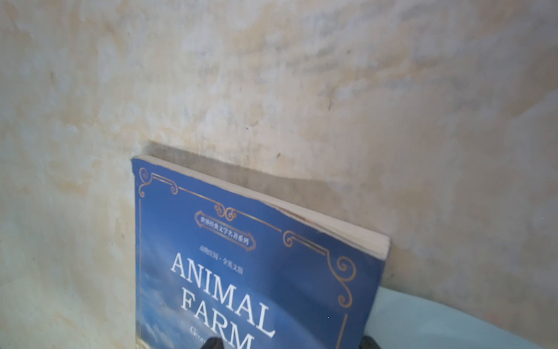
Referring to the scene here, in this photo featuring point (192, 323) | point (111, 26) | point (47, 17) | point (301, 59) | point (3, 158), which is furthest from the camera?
point (3, 158)

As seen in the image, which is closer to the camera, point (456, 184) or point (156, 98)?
point (456, 184)

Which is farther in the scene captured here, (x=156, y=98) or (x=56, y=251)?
(x=56, y=251)

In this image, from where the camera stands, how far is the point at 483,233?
0.07 meters

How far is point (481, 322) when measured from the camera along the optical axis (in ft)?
0.25

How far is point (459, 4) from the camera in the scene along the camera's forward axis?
74 mm

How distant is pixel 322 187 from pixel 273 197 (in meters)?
0.02

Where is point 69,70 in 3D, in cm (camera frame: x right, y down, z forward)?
(-14.7, -6.7, 18.6)

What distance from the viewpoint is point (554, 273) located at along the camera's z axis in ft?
0.22

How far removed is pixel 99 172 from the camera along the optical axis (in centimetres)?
18.3

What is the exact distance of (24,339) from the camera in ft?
1.11

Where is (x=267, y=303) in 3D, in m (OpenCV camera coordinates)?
(-0.005, 0.051, 0.102)

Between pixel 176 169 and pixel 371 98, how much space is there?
0.10 m

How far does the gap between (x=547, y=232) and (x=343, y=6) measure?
91 millimetres

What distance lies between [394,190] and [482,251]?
0.104 ft

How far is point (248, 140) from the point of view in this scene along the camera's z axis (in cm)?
11.6

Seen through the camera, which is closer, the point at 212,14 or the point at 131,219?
the point at 212,14

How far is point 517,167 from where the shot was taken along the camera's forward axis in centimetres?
7.0

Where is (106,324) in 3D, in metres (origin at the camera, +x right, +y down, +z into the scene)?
(-0.150, 0.122, 0.211)

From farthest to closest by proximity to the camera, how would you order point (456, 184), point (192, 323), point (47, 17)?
point (47, 17)
point (192, 323)
point (456, 184)

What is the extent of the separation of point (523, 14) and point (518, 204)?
48 millimetres

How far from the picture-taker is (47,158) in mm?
223

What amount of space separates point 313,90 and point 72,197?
21.9 centimetres
